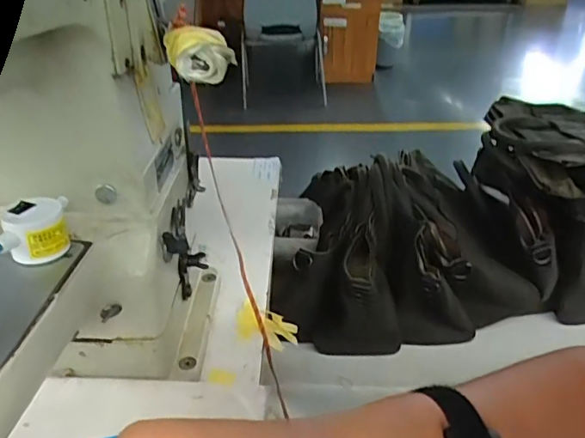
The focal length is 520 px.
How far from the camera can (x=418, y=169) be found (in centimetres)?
83.4

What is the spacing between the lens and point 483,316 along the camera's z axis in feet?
2.45

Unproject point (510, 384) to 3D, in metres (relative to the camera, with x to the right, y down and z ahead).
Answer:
(0.134, 0.102, 0.316)

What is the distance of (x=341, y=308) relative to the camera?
2.266ft

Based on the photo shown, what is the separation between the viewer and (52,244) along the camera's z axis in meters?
0.33

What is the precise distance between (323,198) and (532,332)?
39.0cm

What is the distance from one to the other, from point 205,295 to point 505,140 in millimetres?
477

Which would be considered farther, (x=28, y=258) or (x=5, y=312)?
(x=28, y=258)

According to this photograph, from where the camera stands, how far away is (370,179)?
72.1cm

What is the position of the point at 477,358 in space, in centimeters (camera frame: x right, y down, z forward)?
(28.6, 21.6, 79.5)

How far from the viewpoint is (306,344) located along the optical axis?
76.1cm

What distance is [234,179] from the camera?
726 mm

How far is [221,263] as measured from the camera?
0.60m

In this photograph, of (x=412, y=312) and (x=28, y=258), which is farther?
(x=412, y=312)

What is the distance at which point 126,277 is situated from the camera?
0.37m

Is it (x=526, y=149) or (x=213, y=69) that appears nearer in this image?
(x=213, y=69)

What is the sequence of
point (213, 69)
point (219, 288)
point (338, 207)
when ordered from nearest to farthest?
point (213, 69) → point (219, 288) → point (338, 207)

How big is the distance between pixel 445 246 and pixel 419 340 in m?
0.17

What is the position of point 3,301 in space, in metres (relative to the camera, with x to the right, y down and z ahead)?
(-0.167, 0.048, 0.297)

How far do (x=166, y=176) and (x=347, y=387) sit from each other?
0.43 meters

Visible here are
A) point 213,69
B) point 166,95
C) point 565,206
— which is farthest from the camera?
point 565,206

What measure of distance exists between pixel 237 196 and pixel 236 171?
0.07 metres
